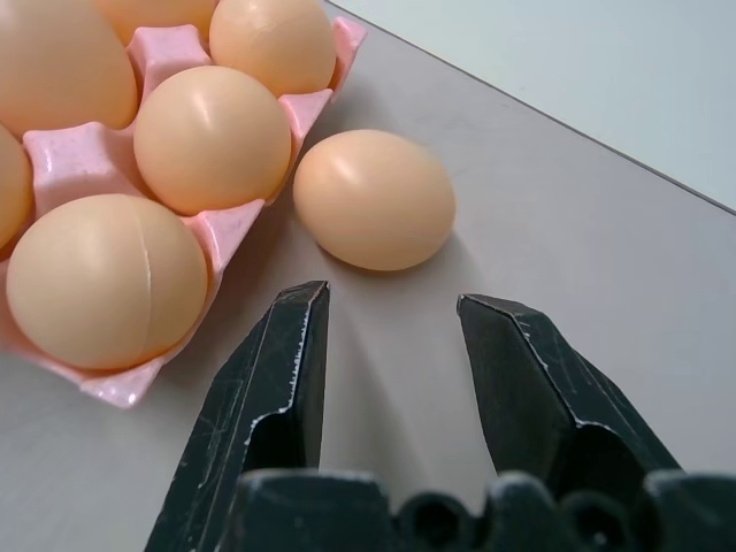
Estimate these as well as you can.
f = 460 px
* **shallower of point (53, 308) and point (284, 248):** Point (53, 308)
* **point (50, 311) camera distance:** 4 inches
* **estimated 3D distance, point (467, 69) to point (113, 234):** 7 inches
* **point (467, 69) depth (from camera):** 8 inches
